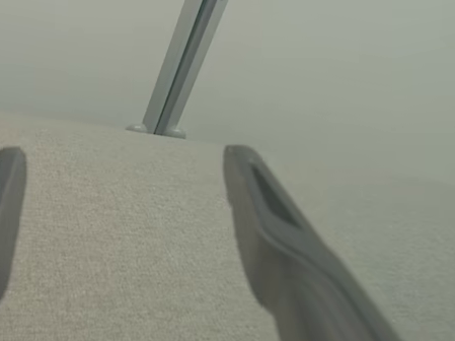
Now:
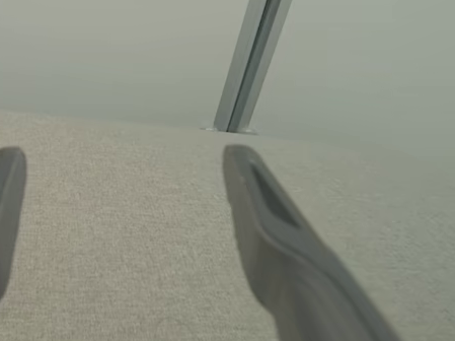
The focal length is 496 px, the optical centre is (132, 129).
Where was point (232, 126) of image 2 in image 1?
[161, 125]
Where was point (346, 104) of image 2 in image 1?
[272, 109]
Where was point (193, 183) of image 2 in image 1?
[113, 191]
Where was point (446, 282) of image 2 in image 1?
hidden
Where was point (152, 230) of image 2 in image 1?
[65, 245]
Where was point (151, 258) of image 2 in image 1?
[61, 276]
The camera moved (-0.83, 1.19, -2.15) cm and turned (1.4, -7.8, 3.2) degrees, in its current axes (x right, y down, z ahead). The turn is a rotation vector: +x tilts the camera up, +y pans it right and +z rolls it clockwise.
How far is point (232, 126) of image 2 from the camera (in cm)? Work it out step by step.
Match in image 1: (161, 125)
Lens distortion: small
Corrected for the turn = (161, 125) rotated by (-1.4, 7.8, -3.2) degrees = (230, 134)
Disparity in y = 134 - 126 = 8 px, too small to triangulate
Estimated depth: about 82.9 cm
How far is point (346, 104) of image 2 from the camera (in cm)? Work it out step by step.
Match in image 1: (272, 109)
Lens distortion: small
Corrected for the turn = (272, 109) rotated by (-1.4, 7.8, -3.2) degrees = (347, 110)
Disparity in y = 110 - 104 = 6 px, too small to triangulate
Estimated depth: about 84.1 cm
